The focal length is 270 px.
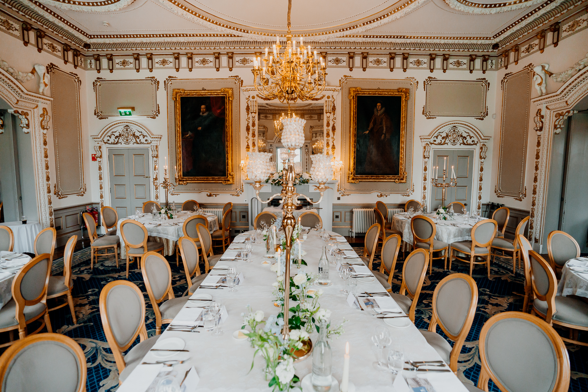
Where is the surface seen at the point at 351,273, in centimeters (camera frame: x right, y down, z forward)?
(51, 70, 245)

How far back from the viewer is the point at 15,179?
223 inches

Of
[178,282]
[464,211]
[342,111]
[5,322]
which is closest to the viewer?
[5,322]

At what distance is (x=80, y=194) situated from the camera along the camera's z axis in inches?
269

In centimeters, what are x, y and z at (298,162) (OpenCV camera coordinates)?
(10, -84, 691)

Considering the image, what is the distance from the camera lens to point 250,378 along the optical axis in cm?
125

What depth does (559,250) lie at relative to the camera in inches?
135

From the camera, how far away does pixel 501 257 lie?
565 cm

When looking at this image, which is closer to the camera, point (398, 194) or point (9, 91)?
point (9, 91)

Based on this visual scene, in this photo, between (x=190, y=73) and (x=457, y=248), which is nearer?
(x=457, y=248)

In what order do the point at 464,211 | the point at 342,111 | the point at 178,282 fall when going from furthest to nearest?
the point at 342,111, the point at 464,211, the point at 178,282

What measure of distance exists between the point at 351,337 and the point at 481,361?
0.72 meters

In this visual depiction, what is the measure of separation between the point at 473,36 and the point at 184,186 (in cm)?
788

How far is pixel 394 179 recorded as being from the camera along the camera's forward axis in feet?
23.3

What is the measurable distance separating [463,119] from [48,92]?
9734mm

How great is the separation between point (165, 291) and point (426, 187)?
666cm

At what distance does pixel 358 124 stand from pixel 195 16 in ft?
14.0

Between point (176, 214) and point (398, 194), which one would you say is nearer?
point (176, 214)

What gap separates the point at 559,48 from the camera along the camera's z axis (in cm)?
533

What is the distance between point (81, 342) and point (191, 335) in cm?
216

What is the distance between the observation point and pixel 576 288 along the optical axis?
2.69 meters

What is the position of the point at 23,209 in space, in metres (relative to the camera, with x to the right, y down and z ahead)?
(-5.77, 0.28, 5.83)

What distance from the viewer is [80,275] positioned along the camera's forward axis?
182 inches
